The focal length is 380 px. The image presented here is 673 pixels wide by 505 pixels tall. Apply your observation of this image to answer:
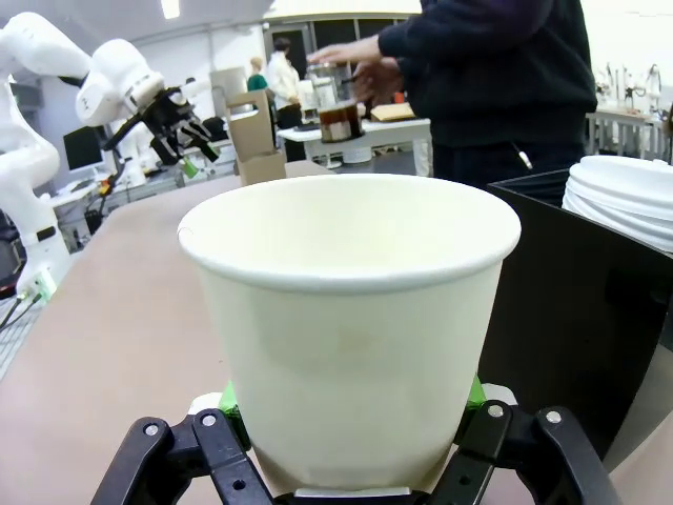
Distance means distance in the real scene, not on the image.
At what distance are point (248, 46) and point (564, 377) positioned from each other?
6955 millimetres

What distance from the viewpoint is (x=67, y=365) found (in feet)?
1.05

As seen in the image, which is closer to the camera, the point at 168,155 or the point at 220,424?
the point at 220,424

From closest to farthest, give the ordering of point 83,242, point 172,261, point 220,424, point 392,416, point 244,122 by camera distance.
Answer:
point 392,416 < point 220,424 < point 172,261 < point 244,122 < point 83,242

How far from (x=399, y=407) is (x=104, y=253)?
28.24 inches

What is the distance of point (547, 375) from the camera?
0.17 m

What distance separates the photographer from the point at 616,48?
3790mm

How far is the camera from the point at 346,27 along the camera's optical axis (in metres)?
6.27

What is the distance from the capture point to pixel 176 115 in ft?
2.07

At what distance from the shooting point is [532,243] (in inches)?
6.38

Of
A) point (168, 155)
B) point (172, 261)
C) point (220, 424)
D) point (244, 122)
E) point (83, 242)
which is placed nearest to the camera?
point (220, 424)

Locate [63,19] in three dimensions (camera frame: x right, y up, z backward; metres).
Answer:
(-2.892, 2.551, -2.681)

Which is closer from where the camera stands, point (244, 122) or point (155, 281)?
point (155, 281)

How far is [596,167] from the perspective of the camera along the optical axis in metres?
0.15

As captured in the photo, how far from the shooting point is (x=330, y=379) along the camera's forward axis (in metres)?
0.08

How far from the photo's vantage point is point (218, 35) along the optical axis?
17.988 ft

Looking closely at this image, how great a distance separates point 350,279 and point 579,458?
79 millimetres

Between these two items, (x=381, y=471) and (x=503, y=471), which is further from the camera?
(x=503, y=471)

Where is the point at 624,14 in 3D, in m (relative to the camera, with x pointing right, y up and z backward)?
(4.076, 3.496, -3.429)

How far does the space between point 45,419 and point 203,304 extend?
0.694 feet

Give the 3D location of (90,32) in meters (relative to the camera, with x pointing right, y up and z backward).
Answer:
(-3.134, 2.910, -3.510)

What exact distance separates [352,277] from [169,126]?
2.317 feet

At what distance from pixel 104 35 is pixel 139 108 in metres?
5.12
